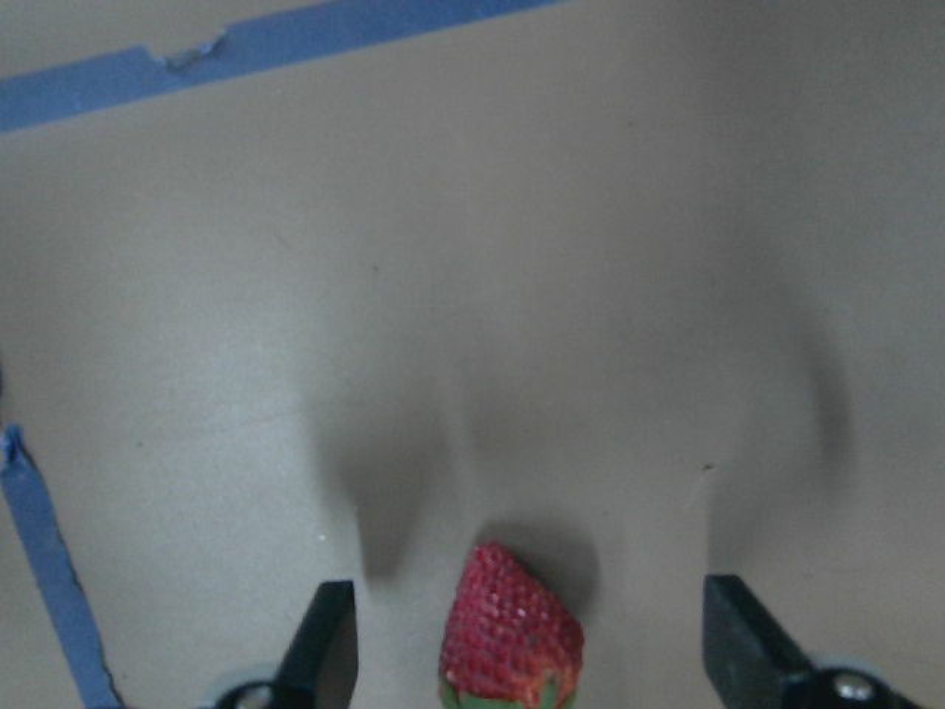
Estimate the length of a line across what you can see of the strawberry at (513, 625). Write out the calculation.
Actual size ~ 2.7 cm
Edges: (446, 625), (579, 625)
Size in pixels = 579 - 446 = 133 px
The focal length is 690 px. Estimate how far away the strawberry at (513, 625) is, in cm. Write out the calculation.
Depth = focal length * actual size / size in pixels = 690 * 2.7 / 133 = 14.0 cm
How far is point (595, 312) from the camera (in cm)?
14.9
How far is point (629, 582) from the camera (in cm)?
16.2
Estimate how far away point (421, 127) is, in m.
0.141
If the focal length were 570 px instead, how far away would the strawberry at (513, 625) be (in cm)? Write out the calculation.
Depth = focal length * actual size / size in pixels = 570 * 2.7 / 133 = 11.6 cm
